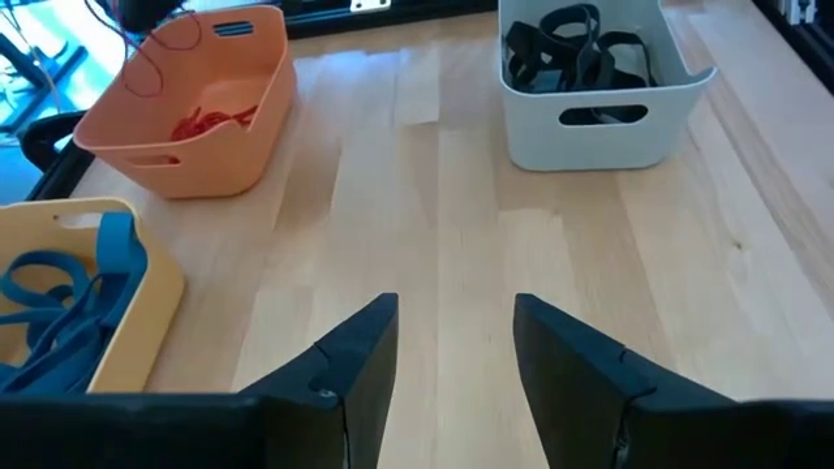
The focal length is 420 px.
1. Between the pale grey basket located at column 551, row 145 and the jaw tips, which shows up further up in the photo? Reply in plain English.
The pale grey basket located at column 551, row 145 is further up in the photo.
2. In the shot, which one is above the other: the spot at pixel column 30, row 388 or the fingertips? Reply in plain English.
In the shot, the fingertips are above the spot at pixel column 30, row 388.
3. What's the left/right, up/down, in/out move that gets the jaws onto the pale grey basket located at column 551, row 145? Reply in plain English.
88 mm right, 13 mm up and 228 mm forward in the hand's frame.
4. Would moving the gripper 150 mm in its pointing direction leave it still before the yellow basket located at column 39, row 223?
yes
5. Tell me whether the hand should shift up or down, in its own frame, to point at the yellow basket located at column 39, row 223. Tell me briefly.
Shift down.
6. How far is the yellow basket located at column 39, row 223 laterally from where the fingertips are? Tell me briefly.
Should be 297 mm left.
